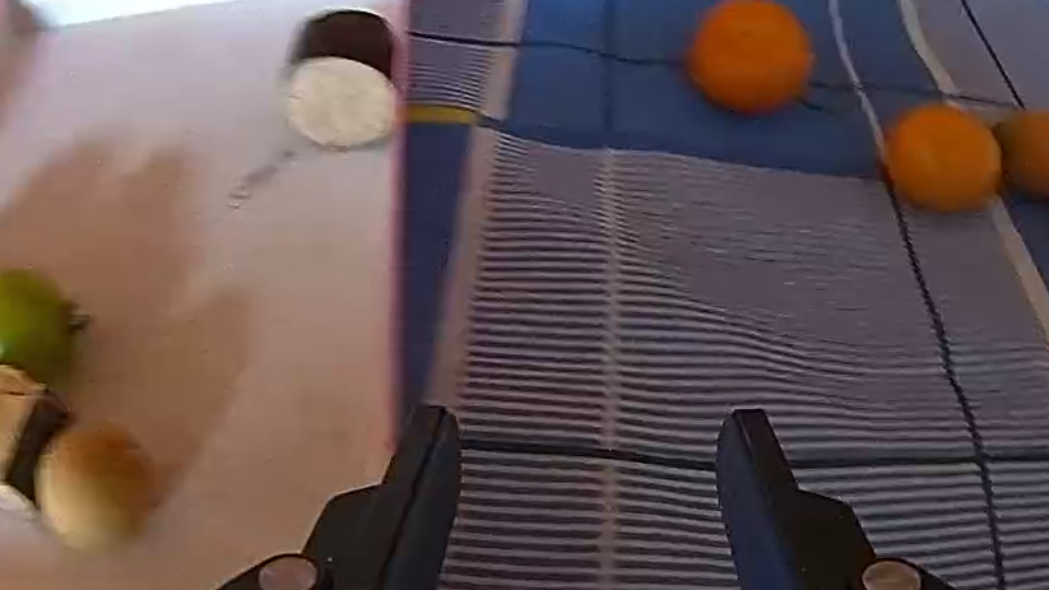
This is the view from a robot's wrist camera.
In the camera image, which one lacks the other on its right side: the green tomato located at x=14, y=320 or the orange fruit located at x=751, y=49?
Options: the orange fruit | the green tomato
the orange fruit
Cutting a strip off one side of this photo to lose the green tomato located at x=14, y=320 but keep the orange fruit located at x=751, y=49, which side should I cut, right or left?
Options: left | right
left
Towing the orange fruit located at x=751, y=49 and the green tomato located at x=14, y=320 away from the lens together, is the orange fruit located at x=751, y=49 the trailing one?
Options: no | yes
no
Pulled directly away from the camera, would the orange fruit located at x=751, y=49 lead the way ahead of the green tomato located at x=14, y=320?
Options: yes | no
yes
